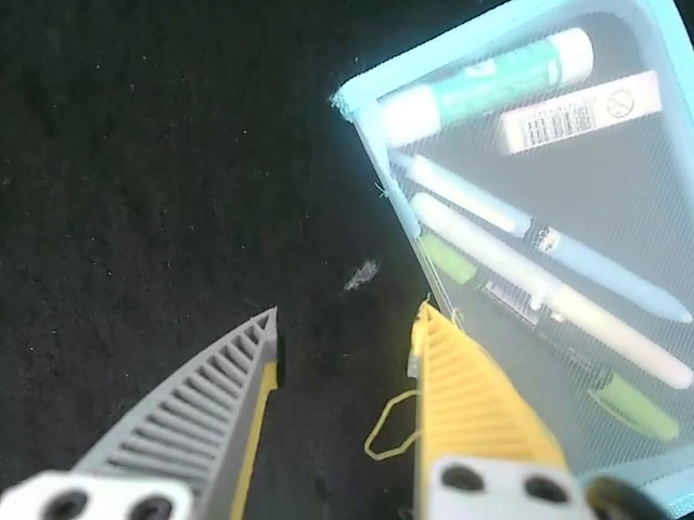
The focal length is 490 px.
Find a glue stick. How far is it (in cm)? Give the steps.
Location: (488, 82)
Endpoints: (384, 124), (591, 48)
Size in the image = sqrt((591 - 384)**2 + (124 - 48)**2) = 221 px
Real size ~ 8.2 cm
Depth = focal length * real size / size in the image = 490 * 8.2 / 221 = 18.2 cm
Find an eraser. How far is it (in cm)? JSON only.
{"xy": [580, 111], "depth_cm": 19.2}
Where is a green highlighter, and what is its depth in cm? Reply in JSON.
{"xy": [633, 406], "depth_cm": 20.3}
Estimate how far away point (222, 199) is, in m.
0.203
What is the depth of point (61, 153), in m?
0.205
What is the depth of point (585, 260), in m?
0.201
